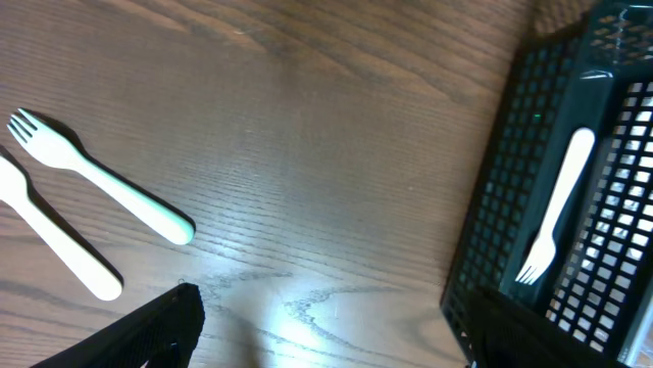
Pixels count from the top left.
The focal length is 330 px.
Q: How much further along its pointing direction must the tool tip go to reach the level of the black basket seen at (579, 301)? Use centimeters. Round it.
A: 14 cm.
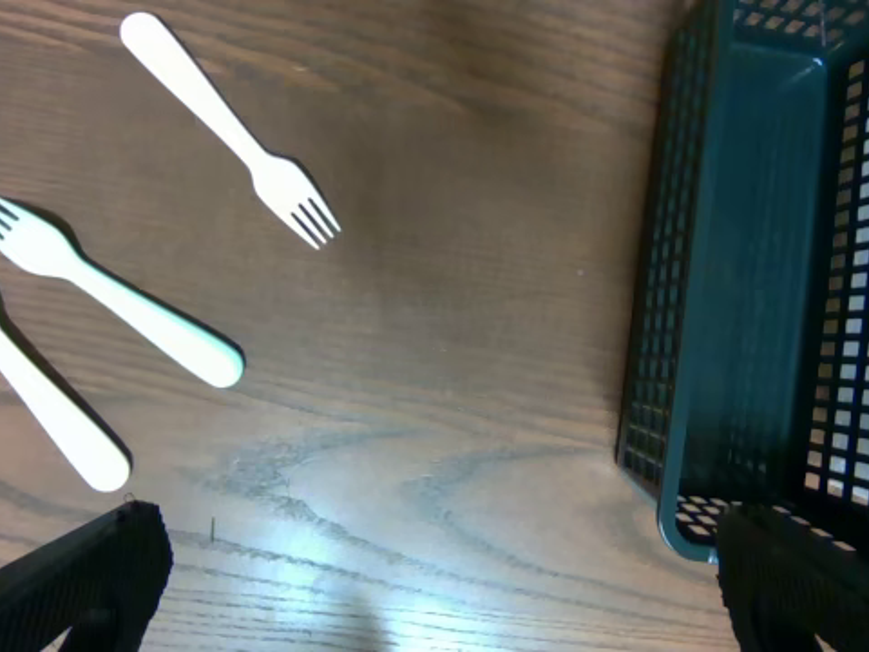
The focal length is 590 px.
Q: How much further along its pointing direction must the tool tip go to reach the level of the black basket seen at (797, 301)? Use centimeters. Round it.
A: 25 cm.
